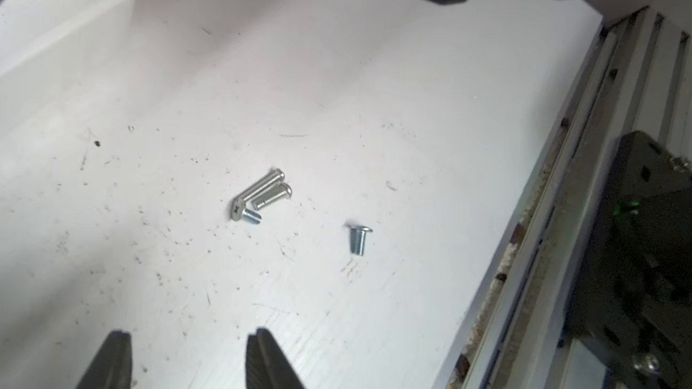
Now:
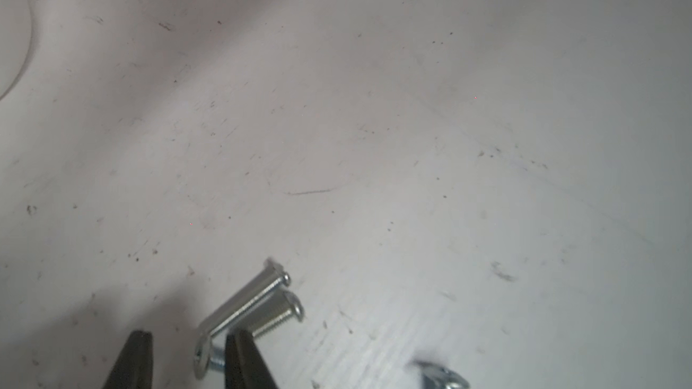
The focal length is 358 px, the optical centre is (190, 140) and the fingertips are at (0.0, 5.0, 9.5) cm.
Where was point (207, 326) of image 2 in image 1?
[239, 198]
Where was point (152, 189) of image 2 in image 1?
[203, 124]
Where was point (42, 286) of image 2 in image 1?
[141, 171]
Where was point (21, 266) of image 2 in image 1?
[127, 159]
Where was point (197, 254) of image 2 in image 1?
[231, 162]
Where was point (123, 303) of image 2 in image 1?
[189, 184]
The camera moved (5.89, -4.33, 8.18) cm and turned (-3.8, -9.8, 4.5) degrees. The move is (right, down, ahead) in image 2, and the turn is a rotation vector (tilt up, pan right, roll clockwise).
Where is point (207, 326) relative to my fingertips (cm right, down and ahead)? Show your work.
Same point in image 1: (239, 198)
Lens distortion: small
Corrected for the turn = (239, 198) rotated by (3.8, 9.8, -4.5) degrees = (306, 169)
Parallax in y = 169 - 326 = -157 px
Pixels from centre = 169 - 140 = 29 px
Depth = (focal length × move down - pixels from centre × move ahead) / parallax = (358 × (-4.33) - 29 × 8.18) / (-157) = (-1550.14 - 237.22) / (-157) = -1787.36 / (-157) = 11.4 cm
Right of the camera ≈ 0.5 cm
Down from the camera ≈ 5.6 cm
From the fingertips = (right, down, depth) - fingertips = (0.5, 5.6, 11.4) - (0.0, 5.0, 9.5) = (0.5, 0.6, 1.9) cm
Would the fingertips close on that exact spot? maybe
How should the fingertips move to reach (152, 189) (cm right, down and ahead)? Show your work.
Same point in image 1: (203, 124)
Lens distortion: small
Corrected for the turn = (203, 124) rotated by (3.8, 9.8, -4.5) degrees = (263, 96)
Parallax in x = 263 - 152 = 111 px
Pixels from centre = 263 - 190 = 73 px
Depth = (focal length × move right - pixels from centre × move ahead) / parallax = (358 × 5.89 - 73 × 8.18) / 111 = (2108.62 - 597.14) / 111 = 1511.48 / 111 = 13.6 cm
Right of the camera = (x - centre x) × depth / focal length = (152 - 190) × 13.6 / 358 = -1.4 cm
Down from the camera = (y - centre y) × depth / focal length = (189 - 140) × 13.6 / 358 = 1.9 cm
From the fingertips = (right, down, depth) - fingertips = (-1.4, 1.9, 13.6) - (0.0, 5.0, 9.5) = (-1.4, -3.1, 4.1) cm
Would the fingertips close on that exact spot? no
